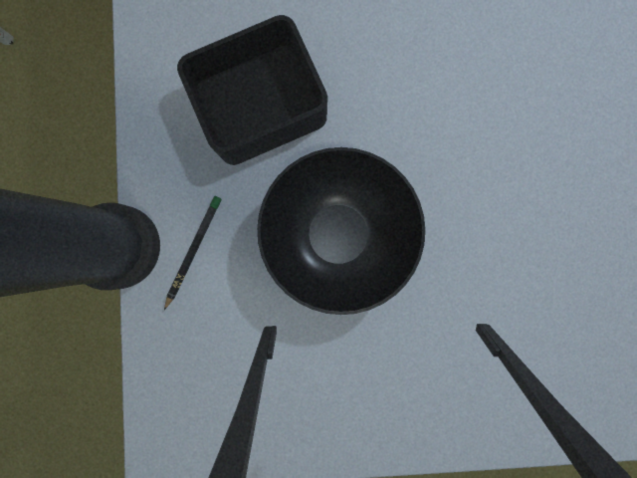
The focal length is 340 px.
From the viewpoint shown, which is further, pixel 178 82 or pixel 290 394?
pixel 178 82

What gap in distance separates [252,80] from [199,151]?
9.8cm

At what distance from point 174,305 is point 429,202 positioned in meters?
0.29

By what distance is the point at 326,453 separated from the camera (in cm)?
35.2

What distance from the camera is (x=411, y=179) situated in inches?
14.60

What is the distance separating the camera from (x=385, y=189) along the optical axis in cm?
34.4

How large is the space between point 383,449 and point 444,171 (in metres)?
0.30

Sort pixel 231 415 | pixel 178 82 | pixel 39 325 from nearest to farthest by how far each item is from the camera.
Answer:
1. pixel 231 415
2. pixel 178 82
3. pixel 39 325

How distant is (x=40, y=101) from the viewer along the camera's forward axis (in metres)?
1.31

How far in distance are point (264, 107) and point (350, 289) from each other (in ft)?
0.71

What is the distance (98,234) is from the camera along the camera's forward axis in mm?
278

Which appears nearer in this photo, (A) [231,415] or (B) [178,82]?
(A) [231,415]

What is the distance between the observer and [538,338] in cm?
35.8

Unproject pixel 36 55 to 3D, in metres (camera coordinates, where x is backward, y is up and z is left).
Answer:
(-1.319, 0.705, 1.083)

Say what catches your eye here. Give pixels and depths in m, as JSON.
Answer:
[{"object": "bowl", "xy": [340, 231], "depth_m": 0.364}, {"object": "pencil", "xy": [192, 250], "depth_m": 0.359}, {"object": "tray", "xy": [255, 90], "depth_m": 0.376}]

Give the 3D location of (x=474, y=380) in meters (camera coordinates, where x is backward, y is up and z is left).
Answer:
(-0.356, -0.147, -0.161)

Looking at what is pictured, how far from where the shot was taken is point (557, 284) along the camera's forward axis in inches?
14.25

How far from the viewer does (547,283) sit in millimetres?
362
